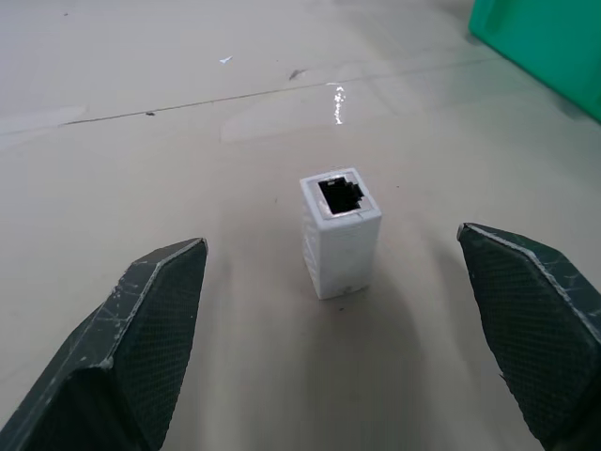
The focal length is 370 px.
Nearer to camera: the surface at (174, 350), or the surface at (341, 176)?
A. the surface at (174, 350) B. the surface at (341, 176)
A.
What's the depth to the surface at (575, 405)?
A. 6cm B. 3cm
A.
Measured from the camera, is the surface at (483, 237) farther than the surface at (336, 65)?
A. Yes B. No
B.
